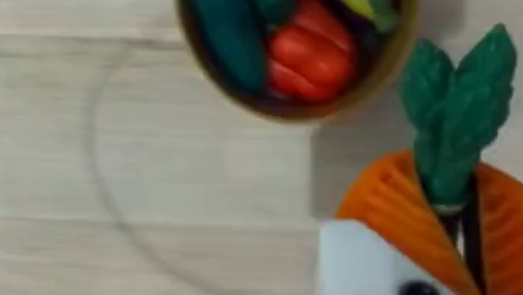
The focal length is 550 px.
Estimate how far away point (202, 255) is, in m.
0.422
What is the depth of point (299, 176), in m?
0.419
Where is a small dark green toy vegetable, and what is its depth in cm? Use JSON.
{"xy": [226, 17], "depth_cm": 33.1}
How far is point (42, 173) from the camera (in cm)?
42.9
